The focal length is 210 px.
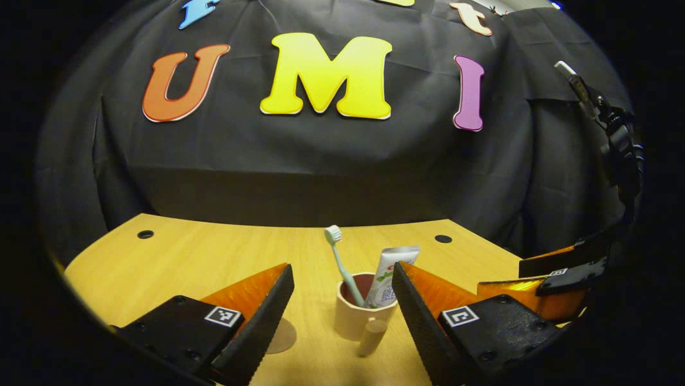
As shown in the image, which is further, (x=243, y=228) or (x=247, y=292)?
(x=243, y=228)

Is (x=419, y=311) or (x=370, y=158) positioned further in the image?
(x=370, y=158)

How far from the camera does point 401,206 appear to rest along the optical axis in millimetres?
590

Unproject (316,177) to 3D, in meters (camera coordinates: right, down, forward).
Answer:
(-0.066, -0.043, 0.511)

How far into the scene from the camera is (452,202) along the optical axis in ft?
2.029

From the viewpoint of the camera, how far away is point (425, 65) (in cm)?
48.5

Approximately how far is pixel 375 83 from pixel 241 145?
39.6cm

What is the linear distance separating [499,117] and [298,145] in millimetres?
713

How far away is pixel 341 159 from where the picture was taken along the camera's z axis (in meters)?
0.512

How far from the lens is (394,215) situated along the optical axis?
59.2 cm

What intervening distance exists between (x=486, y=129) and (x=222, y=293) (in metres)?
0.803

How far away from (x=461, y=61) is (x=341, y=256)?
0.761 m

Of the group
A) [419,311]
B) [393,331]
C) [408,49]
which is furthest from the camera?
[408,49]

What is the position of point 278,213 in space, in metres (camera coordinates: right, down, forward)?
(-0.169, 0.061, 0.520)

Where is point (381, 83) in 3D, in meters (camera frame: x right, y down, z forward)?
(0.104, -0.334, 0.475)

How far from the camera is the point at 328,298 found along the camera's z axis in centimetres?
27.1

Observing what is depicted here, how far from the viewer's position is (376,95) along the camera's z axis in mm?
483

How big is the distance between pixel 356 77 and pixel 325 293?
0.557 meters

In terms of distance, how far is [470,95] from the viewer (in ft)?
1.649

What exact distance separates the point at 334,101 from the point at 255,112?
0.663 ft

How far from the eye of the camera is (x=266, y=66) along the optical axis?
1.374 ft

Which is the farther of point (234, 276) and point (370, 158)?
point (370, 158)

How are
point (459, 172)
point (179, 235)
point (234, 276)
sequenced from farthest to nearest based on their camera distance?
point (459, 172)
point (179, 235)
point (234, 276)
